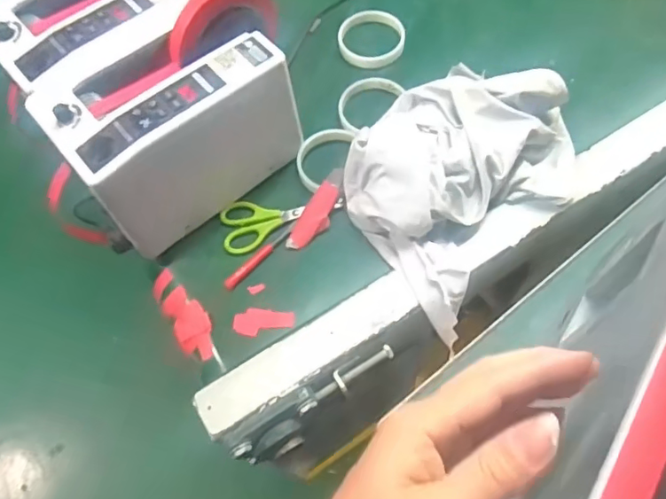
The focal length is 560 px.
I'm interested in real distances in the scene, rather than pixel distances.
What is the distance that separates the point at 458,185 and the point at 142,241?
1.050 feet

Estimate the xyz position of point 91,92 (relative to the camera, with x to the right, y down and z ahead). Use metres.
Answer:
(-0.228, -0.150, 0.544)

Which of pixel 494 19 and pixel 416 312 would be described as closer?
pixel 416 312

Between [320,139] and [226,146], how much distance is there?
0.404 feet

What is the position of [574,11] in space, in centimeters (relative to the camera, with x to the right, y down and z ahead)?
(31.4, -31.1, 70.1)

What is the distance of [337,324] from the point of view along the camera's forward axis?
1.784 ft

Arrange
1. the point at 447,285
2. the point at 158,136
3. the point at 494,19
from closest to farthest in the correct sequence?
the point at 158,136 < the point at 447,285 < the point at 494,19

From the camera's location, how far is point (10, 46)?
55.9 centimetres

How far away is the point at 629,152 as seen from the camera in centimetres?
59.0

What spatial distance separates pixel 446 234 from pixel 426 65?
24.2 centimetres

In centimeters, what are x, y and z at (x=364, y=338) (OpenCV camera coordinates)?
(3.0, 8.4, 53.6)

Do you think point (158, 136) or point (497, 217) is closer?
point (158, 136)

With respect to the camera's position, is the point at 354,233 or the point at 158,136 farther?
the point at 354,233

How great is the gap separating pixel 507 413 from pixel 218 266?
0.411 meters

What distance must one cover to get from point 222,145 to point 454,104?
24.1 centimetres

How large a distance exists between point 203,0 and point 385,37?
10.28 inches

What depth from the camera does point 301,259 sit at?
584 mm

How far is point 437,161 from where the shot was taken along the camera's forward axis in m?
0.545

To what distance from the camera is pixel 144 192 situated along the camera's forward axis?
0.529 metres

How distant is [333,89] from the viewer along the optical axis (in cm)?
67.2

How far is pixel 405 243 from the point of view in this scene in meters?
0.562

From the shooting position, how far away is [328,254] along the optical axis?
0.585 m

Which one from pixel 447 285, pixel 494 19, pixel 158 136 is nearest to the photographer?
pixel 158 136
